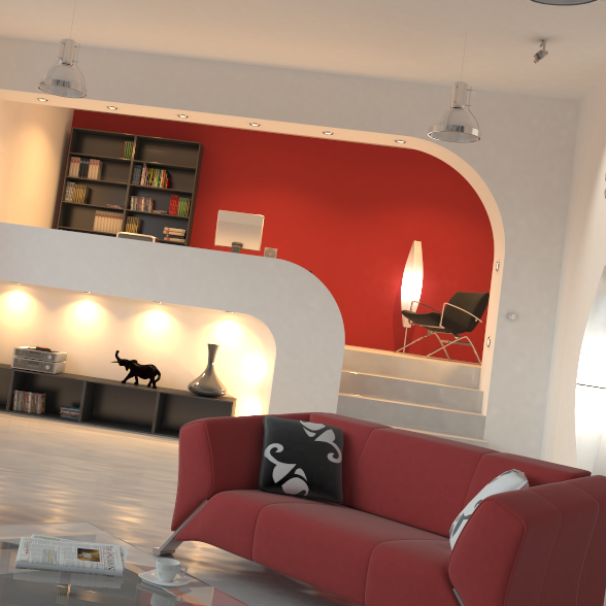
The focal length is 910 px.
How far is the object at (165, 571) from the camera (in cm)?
296.1
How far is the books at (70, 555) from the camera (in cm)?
306.2
